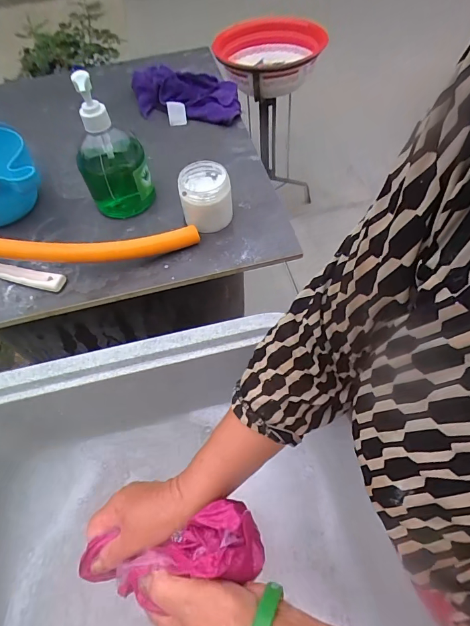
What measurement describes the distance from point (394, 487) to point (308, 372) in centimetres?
12.6

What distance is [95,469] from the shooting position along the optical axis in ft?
1.827

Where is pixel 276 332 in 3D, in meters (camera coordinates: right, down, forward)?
(0.038, 0.018, 0.347)

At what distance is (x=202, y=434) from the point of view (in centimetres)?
56.9

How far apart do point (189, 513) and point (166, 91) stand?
2.187 feet

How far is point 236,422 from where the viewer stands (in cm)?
34.9

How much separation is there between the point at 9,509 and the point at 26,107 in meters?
0.722

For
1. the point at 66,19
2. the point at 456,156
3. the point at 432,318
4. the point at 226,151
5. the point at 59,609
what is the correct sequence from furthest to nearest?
the point at 66,19
the point at 226,151
the point at 59,609
the point at 432,318
the point at 456,156

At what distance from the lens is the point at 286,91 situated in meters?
1.420

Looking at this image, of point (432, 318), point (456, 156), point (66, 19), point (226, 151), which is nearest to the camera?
point (456, 156)

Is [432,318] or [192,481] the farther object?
[192,481]

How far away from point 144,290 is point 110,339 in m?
0.167

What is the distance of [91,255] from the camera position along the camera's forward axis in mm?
452

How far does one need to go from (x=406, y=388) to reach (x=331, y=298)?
103 mm

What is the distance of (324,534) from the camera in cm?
48.9

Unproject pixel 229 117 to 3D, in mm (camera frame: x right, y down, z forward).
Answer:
(-10, -336, 658)

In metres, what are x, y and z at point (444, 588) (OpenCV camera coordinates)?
(0.117, 0.154, 0.214)

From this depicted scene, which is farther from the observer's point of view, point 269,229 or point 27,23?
point 27,23

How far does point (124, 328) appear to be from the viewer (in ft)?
1.904

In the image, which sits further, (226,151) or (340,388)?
(226,151)

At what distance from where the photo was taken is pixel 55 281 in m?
0.458

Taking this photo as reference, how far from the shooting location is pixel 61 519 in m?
0.527

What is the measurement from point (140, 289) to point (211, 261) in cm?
9.3
